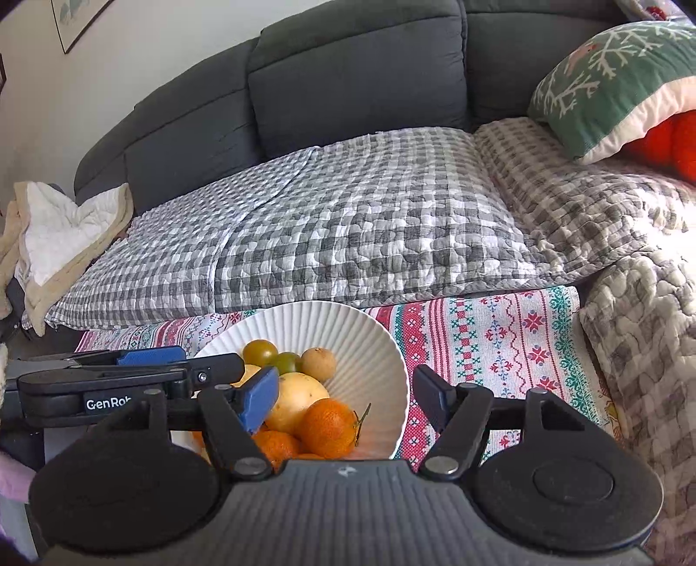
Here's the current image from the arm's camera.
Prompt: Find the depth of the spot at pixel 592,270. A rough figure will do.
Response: 20 centimeters

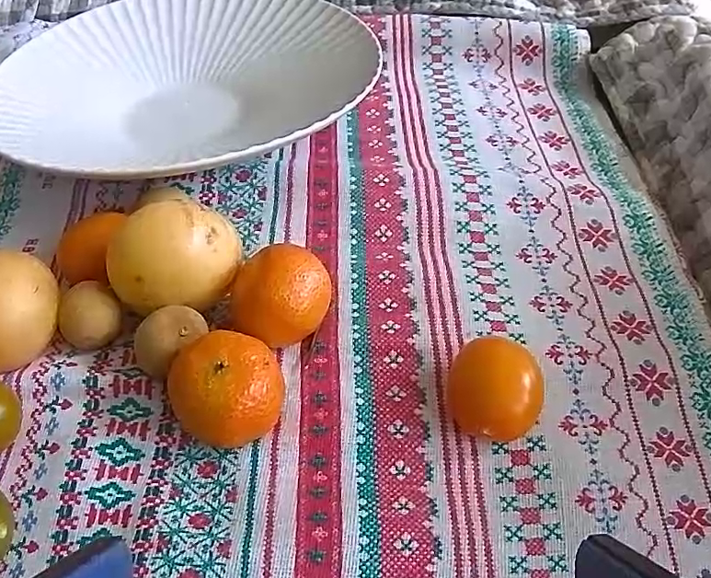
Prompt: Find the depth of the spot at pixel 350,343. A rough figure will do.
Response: 25 centimeters

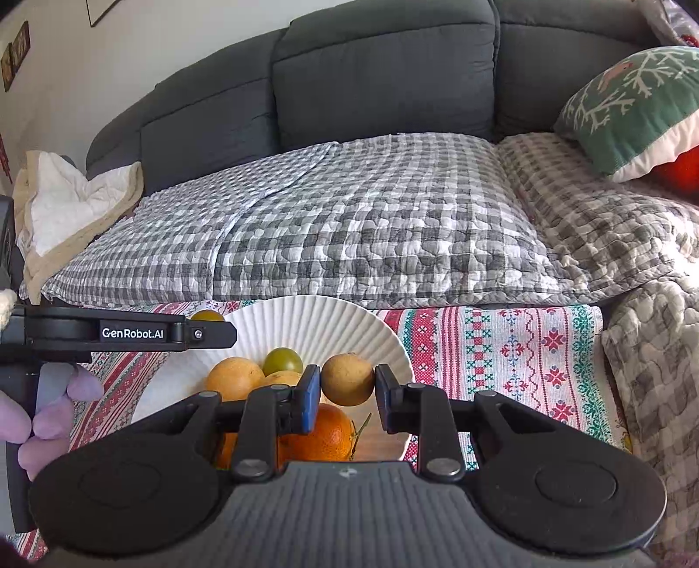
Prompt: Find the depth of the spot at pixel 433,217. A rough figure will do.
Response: 30 centimeters

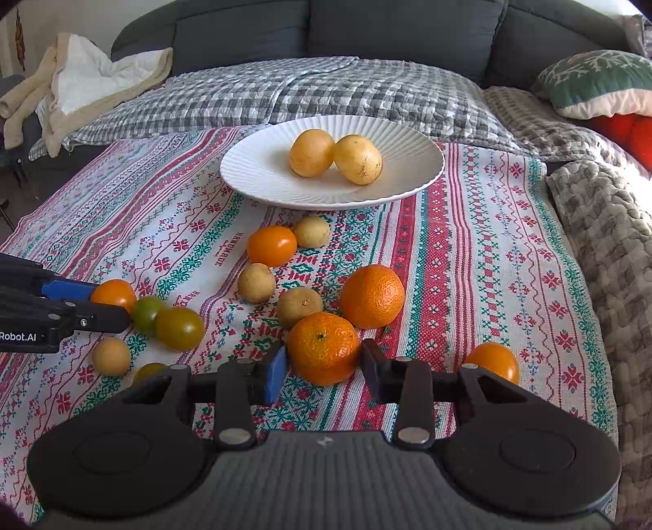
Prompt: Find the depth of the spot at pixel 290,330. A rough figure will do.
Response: 16 centimeters

